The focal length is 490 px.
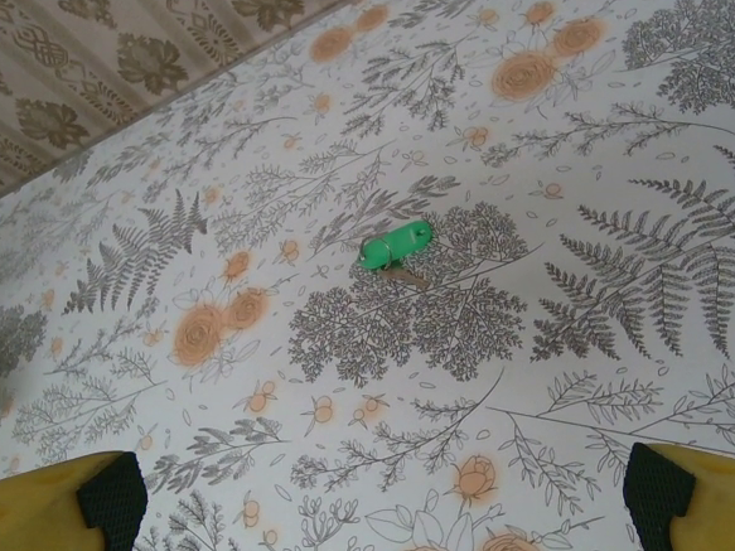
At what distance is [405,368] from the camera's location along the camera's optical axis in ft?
0.891

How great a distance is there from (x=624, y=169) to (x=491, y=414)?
0.152 metres

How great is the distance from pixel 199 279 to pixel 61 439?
0.156 meters

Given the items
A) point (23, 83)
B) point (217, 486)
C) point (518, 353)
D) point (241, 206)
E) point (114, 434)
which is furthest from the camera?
point (23, 83)

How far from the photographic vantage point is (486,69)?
0.339 m

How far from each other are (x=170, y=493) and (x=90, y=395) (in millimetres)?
119

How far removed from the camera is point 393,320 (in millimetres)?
287

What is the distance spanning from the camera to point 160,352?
35.7cm

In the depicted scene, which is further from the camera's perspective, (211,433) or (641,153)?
(211,433)

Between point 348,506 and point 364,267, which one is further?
point 364,267

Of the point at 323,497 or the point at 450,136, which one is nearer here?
the point at 323,497

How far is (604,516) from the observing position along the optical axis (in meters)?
0.204

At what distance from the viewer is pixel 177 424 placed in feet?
1.059

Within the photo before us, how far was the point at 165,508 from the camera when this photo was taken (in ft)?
0.982

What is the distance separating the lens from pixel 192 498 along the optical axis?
0.294m

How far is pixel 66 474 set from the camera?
8.1 centimetres

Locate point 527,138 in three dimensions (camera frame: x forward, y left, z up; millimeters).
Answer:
(302, -99, 85)

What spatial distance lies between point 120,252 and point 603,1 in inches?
16.39

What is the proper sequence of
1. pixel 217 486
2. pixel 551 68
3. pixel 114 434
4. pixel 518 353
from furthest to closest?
pixel 114 434 > pixel 551 68 > pixel 217 486 > pixel 518 353

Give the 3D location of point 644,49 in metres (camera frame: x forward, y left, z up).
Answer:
(0.292, -0.167, 0.136)

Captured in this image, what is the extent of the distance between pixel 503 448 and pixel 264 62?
0.393 meters

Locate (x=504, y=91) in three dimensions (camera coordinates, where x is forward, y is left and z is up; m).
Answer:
(0.324, -0.091, 0.122)

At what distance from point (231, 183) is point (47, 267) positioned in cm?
21.3
